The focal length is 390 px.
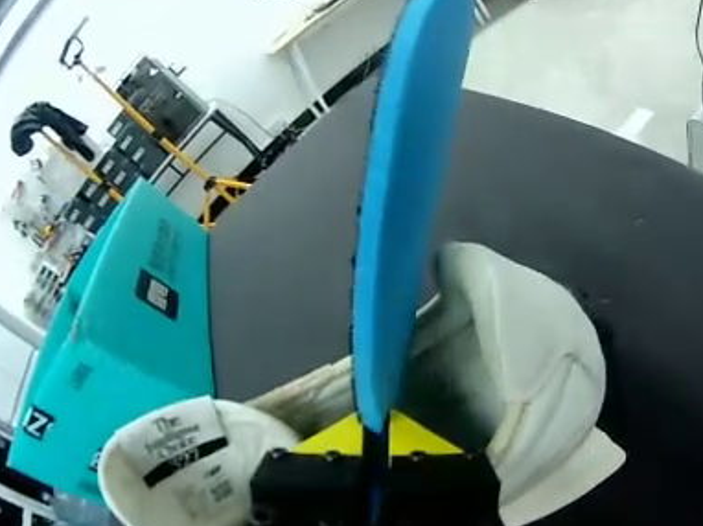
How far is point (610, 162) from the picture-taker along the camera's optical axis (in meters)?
0.222

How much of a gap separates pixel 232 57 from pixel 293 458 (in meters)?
3.065

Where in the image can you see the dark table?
[694,322]

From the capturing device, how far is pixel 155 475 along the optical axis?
10.2cm

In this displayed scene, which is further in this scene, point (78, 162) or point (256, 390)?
point (78, 162)

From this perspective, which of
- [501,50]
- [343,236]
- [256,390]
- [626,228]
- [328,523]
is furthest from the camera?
[501,50]

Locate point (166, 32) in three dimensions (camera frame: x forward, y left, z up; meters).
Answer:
(2.258, 1.380, 1.709)

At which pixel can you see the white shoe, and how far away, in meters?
(529,361), 0.099 meters

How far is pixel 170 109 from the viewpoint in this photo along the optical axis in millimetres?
2278

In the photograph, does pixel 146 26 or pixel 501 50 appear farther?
pixel 146 26

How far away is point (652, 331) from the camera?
0.149 meters

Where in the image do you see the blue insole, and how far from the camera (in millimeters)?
[409,175], 82 millimeters

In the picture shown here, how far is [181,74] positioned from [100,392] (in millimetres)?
2869

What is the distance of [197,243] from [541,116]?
508 millimetres

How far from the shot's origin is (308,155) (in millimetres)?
567

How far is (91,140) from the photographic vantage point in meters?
2.078

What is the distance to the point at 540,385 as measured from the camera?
97mm

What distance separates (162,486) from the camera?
10.1 centimetres

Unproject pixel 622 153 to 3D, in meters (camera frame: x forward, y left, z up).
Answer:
(0.218, -0.191, 0.080)

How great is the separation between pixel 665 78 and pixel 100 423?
6.514 ft
